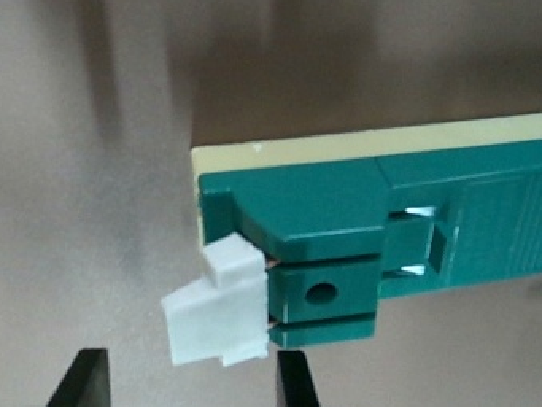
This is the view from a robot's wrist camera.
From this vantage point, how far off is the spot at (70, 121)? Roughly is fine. Looks like 172 millimetres.
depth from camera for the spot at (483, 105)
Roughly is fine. 195 millimetres, roughly.
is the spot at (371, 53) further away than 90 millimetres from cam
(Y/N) Y
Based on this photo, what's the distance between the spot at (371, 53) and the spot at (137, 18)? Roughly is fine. I get 67 millimetres.
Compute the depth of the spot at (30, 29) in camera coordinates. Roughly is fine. Approximately 155 millimetres.
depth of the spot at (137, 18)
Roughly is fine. About 159 millimetres from the camera.
